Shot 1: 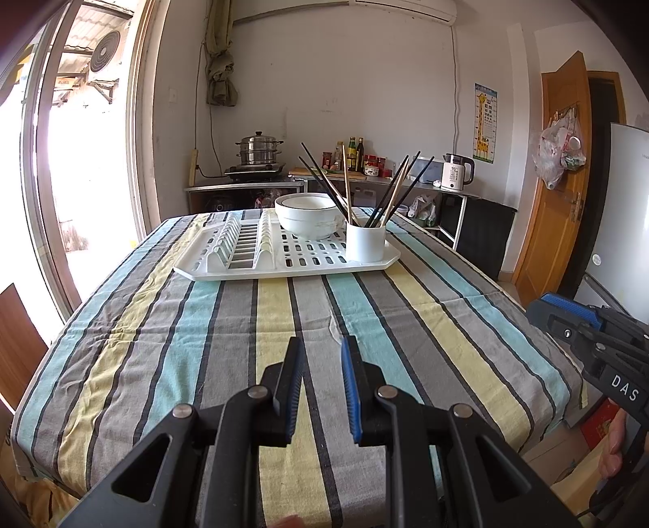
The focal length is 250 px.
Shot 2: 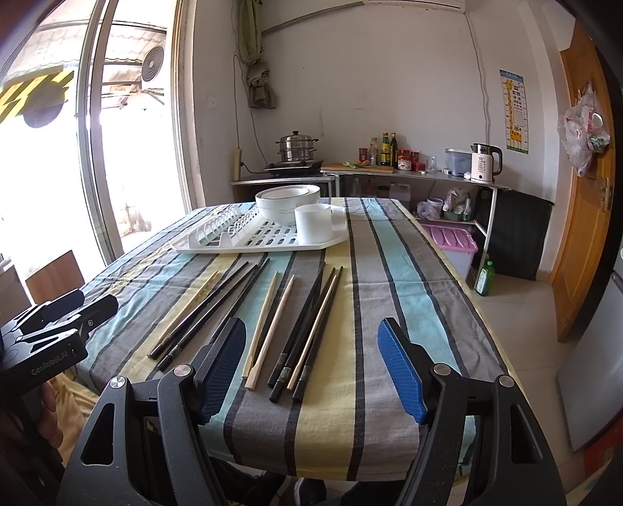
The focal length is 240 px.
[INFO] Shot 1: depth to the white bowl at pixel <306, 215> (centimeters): 45.1
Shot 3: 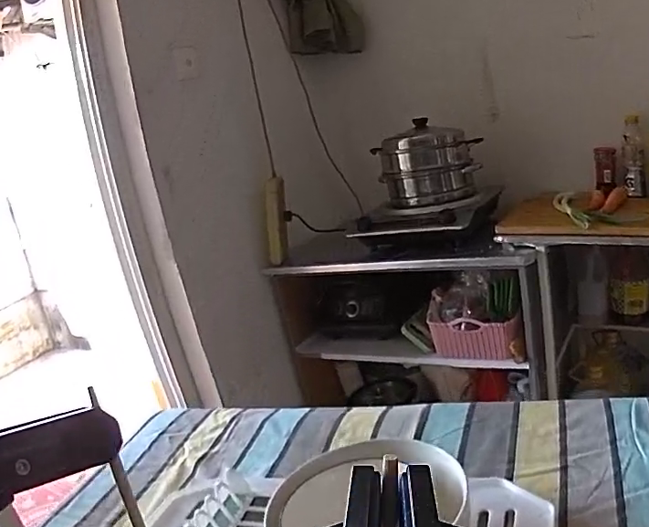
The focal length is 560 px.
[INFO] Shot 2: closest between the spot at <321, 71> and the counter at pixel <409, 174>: counter at pixel <409, 174>
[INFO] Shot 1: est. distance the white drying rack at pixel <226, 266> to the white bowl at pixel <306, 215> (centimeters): 17.0
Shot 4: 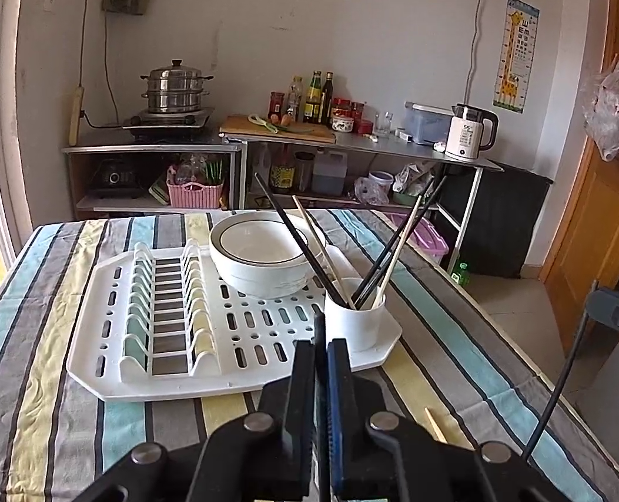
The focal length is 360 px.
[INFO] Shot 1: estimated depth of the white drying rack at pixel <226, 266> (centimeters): 39.0
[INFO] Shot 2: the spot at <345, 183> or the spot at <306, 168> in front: spot at <306, 168>
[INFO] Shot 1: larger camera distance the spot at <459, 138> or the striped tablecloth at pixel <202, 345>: spot at <459, 138>
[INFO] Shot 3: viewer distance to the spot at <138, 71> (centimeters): 123.9
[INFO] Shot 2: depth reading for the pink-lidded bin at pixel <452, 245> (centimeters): 128.9
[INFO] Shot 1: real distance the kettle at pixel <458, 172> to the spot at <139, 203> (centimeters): 182.4
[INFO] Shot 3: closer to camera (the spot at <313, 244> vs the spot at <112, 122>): spot at <112, 122>
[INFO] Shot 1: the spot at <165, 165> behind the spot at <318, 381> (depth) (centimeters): 83.5
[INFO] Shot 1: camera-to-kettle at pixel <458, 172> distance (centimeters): 125.6
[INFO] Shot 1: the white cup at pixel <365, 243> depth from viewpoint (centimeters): 40.0
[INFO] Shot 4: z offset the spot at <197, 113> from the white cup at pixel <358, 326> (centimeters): 95.4
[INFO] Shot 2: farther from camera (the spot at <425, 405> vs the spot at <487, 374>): spot at <487, 374>
